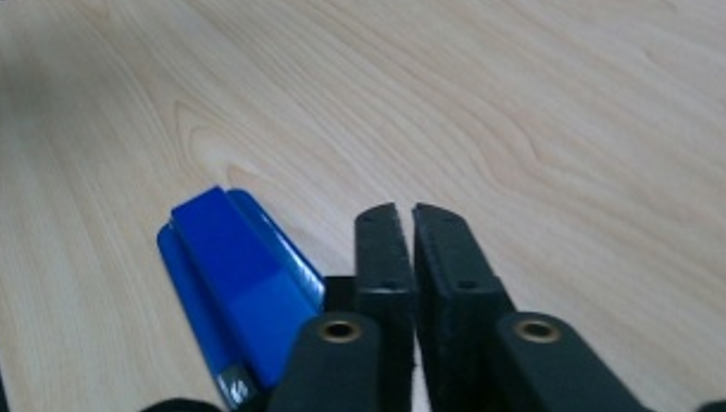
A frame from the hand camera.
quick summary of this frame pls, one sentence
A blue plastic object with a raised top lies on a light wood-grain surface, just left of the black gripper fingers.
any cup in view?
No, no cup in view.
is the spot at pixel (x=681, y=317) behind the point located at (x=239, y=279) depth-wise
Yes
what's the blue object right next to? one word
Gripper
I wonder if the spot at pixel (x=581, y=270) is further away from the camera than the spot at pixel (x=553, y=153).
No
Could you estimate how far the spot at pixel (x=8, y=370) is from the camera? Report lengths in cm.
21.1
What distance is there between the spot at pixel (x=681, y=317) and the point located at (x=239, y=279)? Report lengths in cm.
16.4
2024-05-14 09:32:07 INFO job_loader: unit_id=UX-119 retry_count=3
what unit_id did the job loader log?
The logged unit_id is UX-119.
